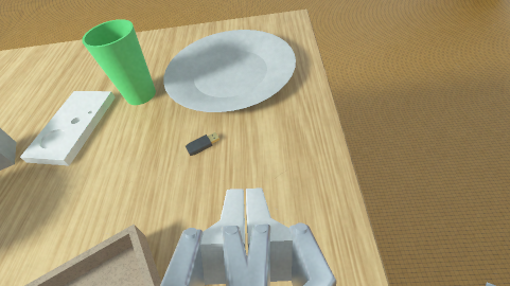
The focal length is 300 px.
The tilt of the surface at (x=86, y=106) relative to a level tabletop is 1 degree.
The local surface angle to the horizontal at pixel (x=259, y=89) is 17 degrees.
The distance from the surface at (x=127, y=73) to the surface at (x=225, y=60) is 16.0 centimetres.
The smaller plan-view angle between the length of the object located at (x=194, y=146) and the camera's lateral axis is 30 degrees.
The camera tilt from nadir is 40 degrees.
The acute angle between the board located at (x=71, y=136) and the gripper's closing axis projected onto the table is 78 degrees.
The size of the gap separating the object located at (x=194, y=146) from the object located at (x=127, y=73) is 12.6 centimetres.
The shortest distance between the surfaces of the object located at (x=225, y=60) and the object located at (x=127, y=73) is 1.8 centimetres.
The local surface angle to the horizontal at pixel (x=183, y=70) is 18 degrees.
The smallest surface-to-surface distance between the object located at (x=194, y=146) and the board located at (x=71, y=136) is 15.4 centimetres.
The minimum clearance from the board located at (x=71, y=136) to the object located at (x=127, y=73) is 1.9 centimetres.
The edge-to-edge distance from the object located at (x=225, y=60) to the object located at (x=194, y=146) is 2.8 centimetres.
